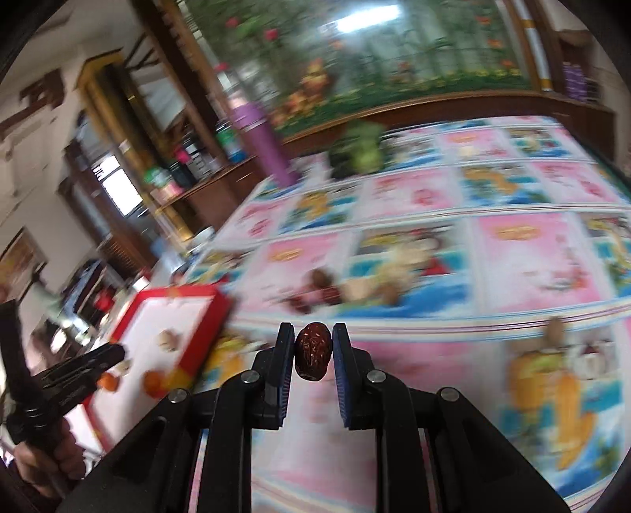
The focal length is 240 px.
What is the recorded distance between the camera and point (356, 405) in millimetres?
68

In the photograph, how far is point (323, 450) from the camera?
13.1 centimetres

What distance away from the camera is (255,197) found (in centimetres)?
54.8

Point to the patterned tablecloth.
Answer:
(524, 260)

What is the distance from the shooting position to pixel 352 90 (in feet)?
3.421

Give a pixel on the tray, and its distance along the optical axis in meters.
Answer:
(185, 292), 0.316 meters

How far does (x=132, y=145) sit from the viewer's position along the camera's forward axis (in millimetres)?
1431

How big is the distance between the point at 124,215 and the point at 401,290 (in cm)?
391.2

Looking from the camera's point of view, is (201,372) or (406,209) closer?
(201,372)

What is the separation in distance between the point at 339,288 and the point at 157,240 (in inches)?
171.11

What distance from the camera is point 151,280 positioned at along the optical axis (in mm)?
2762

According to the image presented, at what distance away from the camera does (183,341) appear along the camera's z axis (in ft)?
0.862

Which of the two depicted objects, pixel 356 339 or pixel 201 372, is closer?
pixel 356 339

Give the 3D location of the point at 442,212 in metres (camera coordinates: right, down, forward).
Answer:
(0.154, -0.064, 0.255)

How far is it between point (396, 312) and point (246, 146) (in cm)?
150.2

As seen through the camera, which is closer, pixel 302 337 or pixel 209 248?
pixel 302 337

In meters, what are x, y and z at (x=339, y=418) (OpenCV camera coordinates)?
(0.019, 0.106, 0.147)

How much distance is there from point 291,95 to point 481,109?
101.7 cm

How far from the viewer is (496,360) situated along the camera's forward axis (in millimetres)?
124
